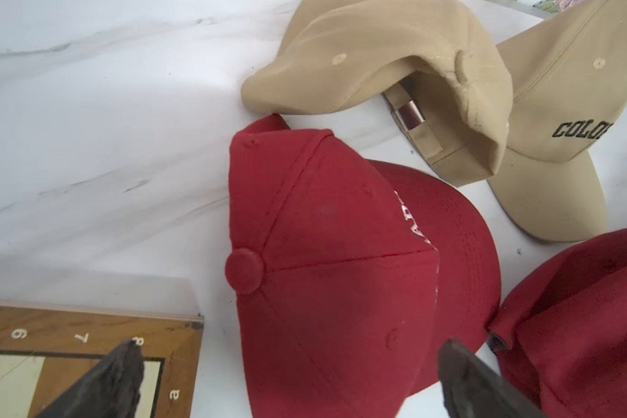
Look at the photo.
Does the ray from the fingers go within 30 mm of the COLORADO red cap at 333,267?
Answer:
yep
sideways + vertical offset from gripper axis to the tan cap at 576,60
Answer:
It's 23.2 cm to the right and 6.3 cm up in the gripper's frame.
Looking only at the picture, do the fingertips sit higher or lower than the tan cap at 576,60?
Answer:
The fingertips are lower in the picture.
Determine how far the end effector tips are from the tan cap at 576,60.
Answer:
31.3 cm, roughly.
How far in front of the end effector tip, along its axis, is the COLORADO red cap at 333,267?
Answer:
About 3.0 cm.
